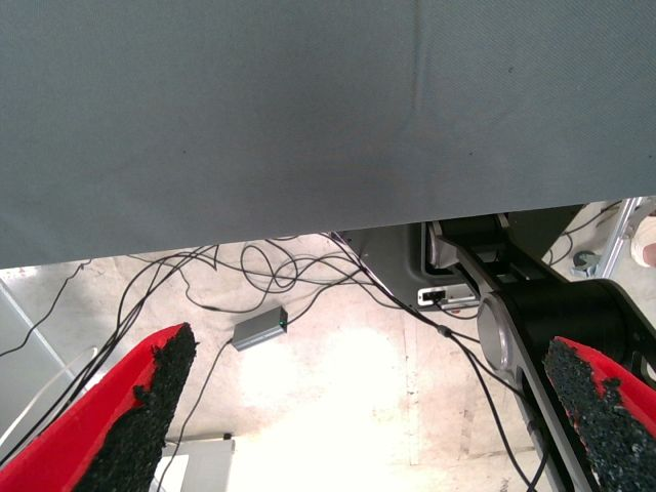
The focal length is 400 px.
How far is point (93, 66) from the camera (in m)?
0.185
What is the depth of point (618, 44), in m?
0.193
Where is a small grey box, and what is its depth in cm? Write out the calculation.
Location: (256, 330)
Edges: (232, 340), (287, 317)
Size in pixels = √((287 - 232)² + (340 - 317)²) = 60 px
True size ≈ 21.4 cm
Depth = focal length × true size / size in pixels = 400 × 21.4 / 60 = 142.7 cm
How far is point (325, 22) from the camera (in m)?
0.180
